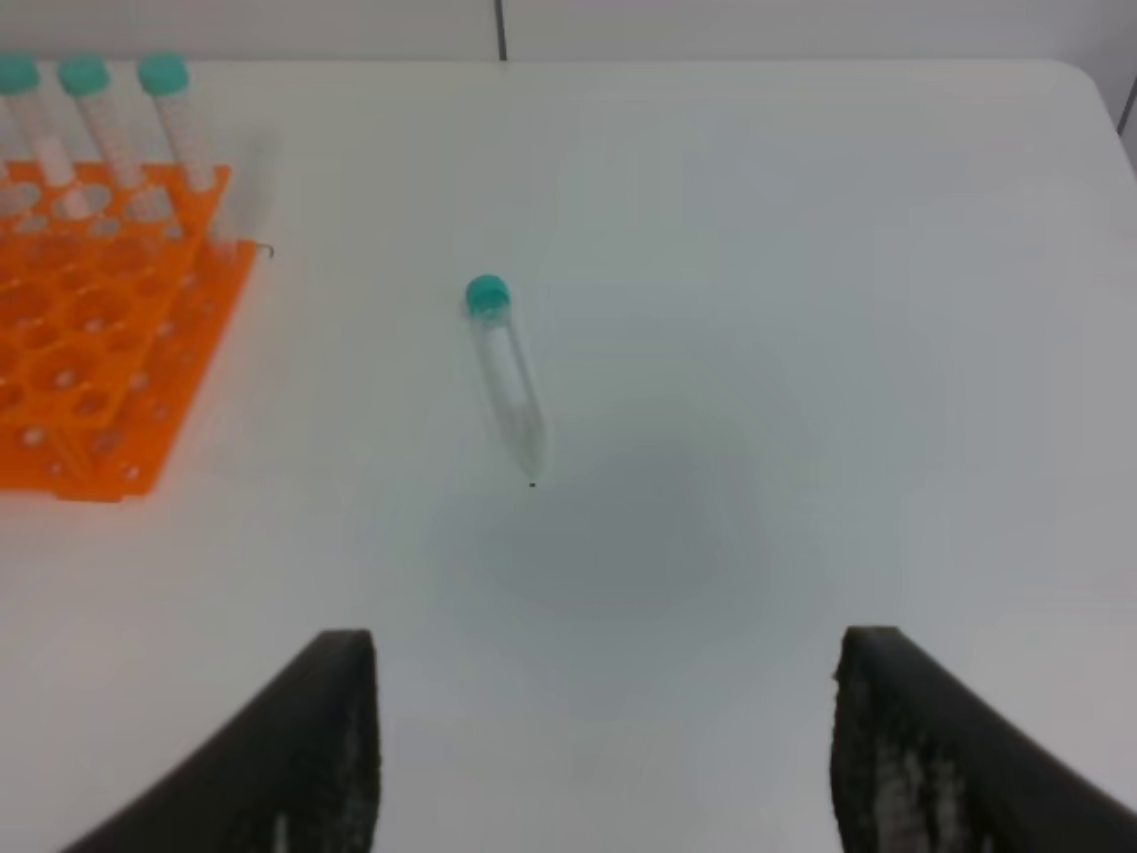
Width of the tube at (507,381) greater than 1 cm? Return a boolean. true
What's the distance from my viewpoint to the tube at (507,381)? 50.9 cm
